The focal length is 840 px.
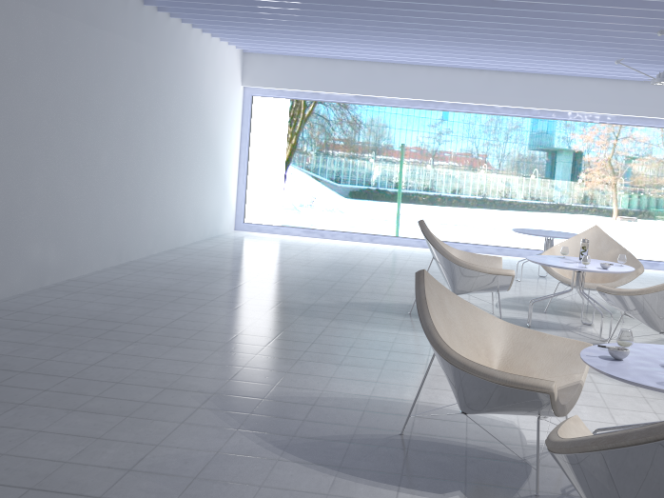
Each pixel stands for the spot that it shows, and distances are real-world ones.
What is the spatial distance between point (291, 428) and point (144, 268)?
4541mm

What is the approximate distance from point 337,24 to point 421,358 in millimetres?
4415

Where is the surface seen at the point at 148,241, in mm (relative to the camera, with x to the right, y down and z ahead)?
(-1880, -80, 8809)

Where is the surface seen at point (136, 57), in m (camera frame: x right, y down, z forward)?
(-1.84, -1.80, 8.04)

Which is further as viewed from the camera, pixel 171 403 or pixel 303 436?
pixel 171 403

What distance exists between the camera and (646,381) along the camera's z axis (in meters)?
2.91

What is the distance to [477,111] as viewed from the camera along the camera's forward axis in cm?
1125

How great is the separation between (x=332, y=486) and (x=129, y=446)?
2.84 ft

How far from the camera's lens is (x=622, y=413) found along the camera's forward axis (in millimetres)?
4356

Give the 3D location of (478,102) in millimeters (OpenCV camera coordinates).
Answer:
(1941, -1948, 11103)

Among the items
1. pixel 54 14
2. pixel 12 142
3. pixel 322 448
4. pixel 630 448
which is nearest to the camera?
pixel 630 448

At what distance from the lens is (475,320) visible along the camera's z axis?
12.7ft

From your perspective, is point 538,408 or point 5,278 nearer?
point 538,408

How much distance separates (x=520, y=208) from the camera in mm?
12893

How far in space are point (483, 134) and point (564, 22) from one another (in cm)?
574

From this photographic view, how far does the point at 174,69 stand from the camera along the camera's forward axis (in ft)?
29.7

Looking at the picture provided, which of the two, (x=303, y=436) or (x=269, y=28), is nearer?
(x=303, y=436)

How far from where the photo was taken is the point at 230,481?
3.16m

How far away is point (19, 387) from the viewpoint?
4.13 meters

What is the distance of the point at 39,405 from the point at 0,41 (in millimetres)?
2987

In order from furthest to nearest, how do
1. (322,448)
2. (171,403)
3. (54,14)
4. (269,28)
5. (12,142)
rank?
(269,28)
(54,14)
(12,142)
(171,403)
(322,448)

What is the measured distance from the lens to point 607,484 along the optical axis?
2.14 meters

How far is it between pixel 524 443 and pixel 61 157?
4542mm
